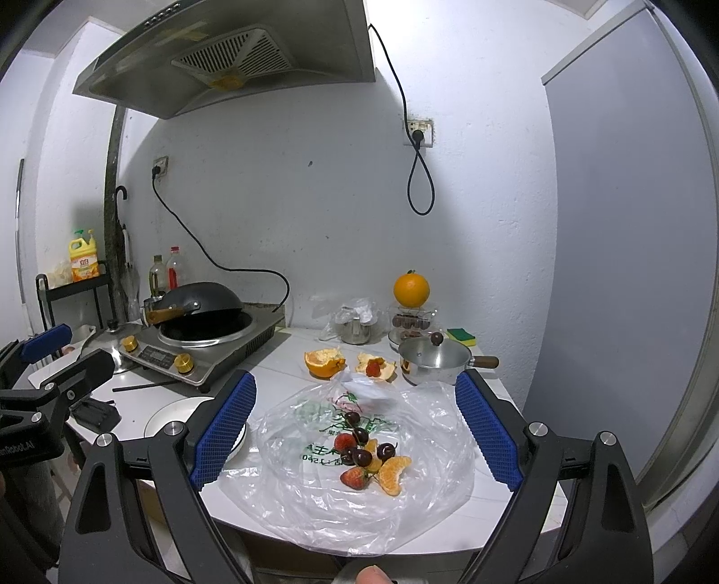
Prompt: Depth comparison between the spot at (230, 510) and the spot at (201, 121): which is farther?
Response: The spot at (201, 121) is further.

Prompt: Distance of the spot at (144, 236) from the lens? Use meters.
Response: It's 0.929 meters away.

Prompt: Are the camera and the spot at (451, 295) separated by more than 0.4 meters? Reply YES or NO.
Response: YES

Prompt: Distance from camera to the spot at (415, 470): does it exceed 0.2 meters? Reply YES or NO.
Response: YES

Prompt: What's the depth of the spot at (152, 378) in this frame? Use meters.
Response: I'd estimate 0.517 meters.

Prompt: Guess how far the spot at (194, 302) is from the lens. Use meters.
Response: Maybe 0.650 meters.

Prompt: Measure the straight-line distance from the spot at (194, 302) to the spot at (230, 510). Use meters.
Response: I'd say 0.548 meters.

Prompt: How far is the spot at (451, 295) away from the spot at (415, 470)? Use meters.
Response: Looks like 0.599 meters.

